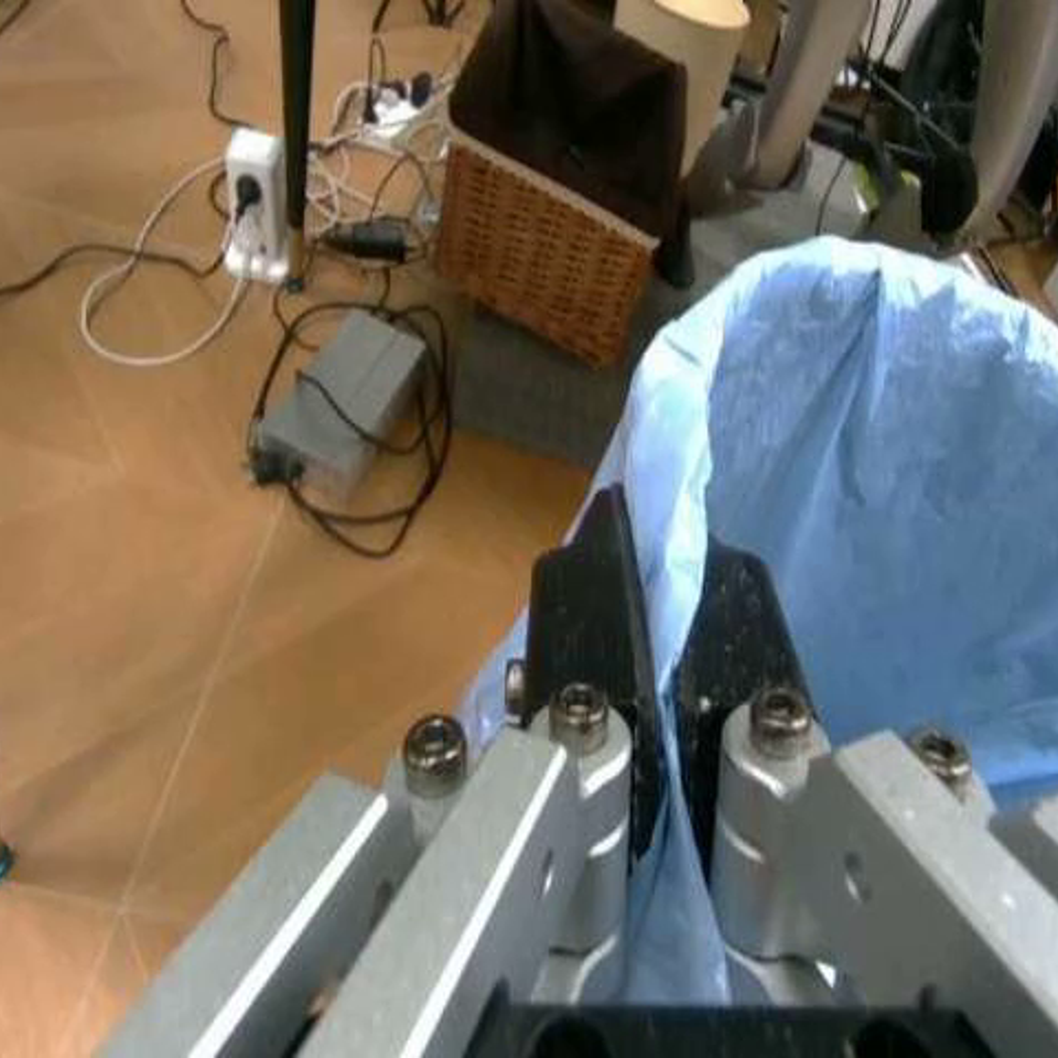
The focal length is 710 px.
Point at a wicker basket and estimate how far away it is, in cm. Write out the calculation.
Location: (547, 258)
Edges: (444, 201), (634, 307)
Size in the image = sqrt((634 - 444)**2 + (307 - 201)**2) = 218 px
Physical size ~ 27.8 cm
Depth = focal length * physical size / size in the image = 710 * 27.8 / 218 = 90.5 cm
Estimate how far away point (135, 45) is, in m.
1.41
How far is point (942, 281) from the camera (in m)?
0.17
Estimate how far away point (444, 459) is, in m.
1.02
